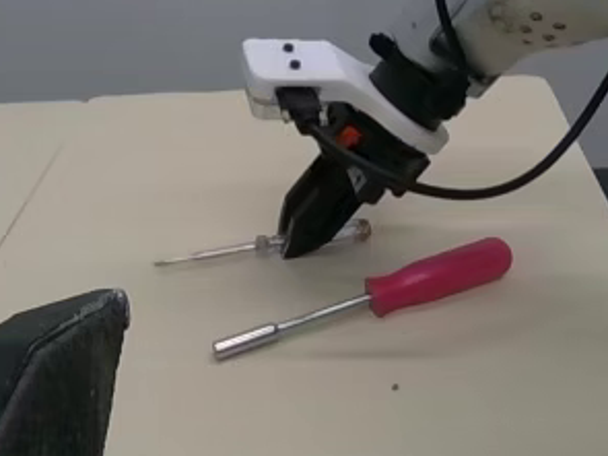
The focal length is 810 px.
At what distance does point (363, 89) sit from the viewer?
413mm

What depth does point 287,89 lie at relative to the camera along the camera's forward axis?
0.407 meters

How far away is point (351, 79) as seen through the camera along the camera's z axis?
0.411 metres

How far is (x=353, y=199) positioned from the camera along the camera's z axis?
45.5 centimetres

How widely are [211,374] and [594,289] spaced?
0.210 meters

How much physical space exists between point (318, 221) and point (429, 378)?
0.119 metres

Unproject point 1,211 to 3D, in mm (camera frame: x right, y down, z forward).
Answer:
(-203, -11, 555)

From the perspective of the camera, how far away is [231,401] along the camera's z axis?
1.258ft

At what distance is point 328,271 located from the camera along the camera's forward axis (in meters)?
0.465

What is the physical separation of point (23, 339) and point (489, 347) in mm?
349

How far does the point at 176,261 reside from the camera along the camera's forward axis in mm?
485

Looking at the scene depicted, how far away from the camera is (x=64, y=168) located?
1.972ft

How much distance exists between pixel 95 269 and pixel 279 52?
0.566ft

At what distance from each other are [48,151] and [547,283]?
387 mm

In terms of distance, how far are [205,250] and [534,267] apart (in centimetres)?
19.4

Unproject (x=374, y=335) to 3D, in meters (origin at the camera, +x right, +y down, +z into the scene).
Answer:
(0.037, 0.056, 0.417)

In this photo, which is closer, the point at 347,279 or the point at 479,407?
the point at 479,407

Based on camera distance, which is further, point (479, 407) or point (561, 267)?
point (561, 267)

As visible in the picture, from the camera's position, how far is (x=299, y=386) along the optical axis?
388mm

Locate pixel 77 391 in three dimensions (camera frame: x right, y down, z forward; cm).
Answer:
(-2.3, 1.6, 8.3)
